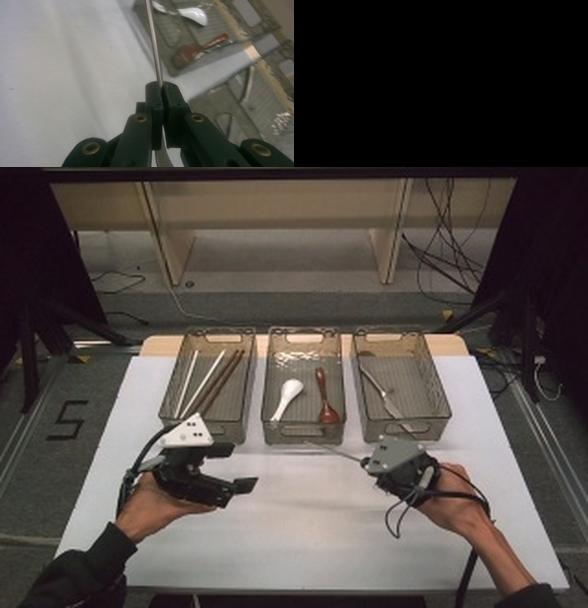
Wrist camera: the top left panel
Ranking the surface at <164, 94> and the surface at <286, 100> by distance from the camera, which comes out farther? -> The surface at <286, 100>
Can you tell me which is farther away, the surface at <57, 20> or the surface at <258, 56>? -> The surface at <258, 56>
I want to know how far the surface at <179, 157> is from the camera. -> 19.7 centimeters
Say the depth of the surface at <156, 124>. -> 7.5 centimeters
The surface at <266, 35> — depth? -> 29.5 centimeters
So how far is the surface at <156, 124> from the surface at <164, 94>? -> 2.2 centimeters
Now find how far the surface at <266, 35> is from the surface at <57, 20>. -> 36.9 centimeters
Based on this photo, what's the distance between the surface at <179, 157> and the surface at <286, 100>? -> 31.4 centimeters
